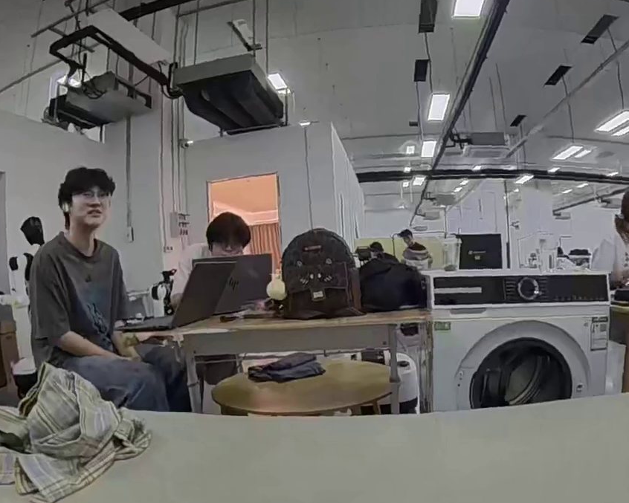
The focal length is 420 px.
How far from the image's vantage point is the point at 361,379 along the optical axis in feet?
5.22

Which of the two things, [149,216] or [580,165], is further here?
[580,165]

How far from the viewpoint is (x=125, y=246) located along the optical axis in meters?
5.80

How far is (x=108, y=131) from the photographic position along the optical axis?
19.367 feet

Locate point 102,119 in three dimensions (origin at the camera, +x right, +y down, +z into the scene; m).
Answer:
(-3.057, -2.040, 5.653)

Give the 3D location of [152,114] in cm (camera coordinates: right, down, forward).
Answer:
(-238.7, -211.6, 592.4)

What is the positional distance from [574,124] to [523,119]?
3.342ft

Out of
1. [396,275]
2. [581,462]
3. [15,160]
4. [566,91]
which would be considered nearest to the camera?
[581,462]

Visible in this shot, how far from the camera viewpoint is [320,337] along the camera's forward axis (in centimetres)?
128.0

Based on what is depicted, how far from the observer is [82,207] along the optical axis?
1458 mm

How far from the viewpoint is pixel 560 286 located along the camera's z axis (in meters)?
1.13

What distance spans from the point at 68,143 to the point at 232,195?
2523mm

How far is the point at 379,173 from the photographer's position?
767.8 centimetres

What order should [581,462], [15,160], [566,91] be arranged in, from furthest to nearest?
[566,91] > [15,160] > [581,462]

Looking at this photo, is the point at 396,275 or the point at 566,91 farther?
the point at 566,91

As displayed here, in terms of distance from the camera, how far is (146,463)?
2.022 feet

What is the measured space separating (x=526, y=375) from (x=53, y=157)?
18.402 feet

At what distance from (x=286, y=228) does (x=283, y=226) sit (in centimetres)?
5.5

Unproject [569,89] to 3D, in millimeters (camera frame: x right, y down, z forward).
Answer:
(4765, -3417, 6998)

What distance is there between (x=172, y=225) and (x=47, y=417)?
18.872ft

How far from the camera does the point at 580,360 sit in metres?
1.11

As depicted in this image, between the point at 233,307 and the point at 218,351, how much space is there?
0.572 ft

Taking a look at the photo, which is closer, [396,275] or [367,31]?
[396,275]
